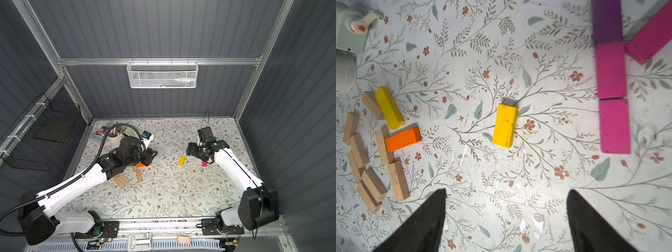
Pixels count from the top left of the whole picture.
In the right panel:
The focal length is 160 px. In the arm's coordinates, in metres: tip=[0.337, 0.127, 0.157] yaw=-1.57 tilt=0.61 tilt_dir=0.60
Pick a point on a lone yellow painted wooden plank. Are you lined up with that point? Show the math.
Lone yellow painted wooden plank: at (505, 126)
Going straight down, the gripper lands at: (544, 150)
Offset right in the picture ≈ -0.055 m
Offset up in the picture ≈ 0.032 m
Picture right, in the arm's axes = (cos(yaw), sin(yaw)) = (cos(-1.57), sin(-1.57)) = (0.001, -1.000)
Picture up, in the arm's axes = (-sin(yaw), cos(yaw)) = (1.000, 0.001)
Move = offset right × picture right + offset up × picture up = -0.055 × (0.001, -1.000) + 0.032 × (1.000, 0.001) = (0.032, 0.055) m
Target = tip + move = (0.337, 0.127) + (0.032, 0.055) = (0.369, 0.182) m
Length of the move = √(0.032² + 0.055²) = 0.064 m
Lined up (within 0.02 m)? 0.064 ≥ 0.02, so no
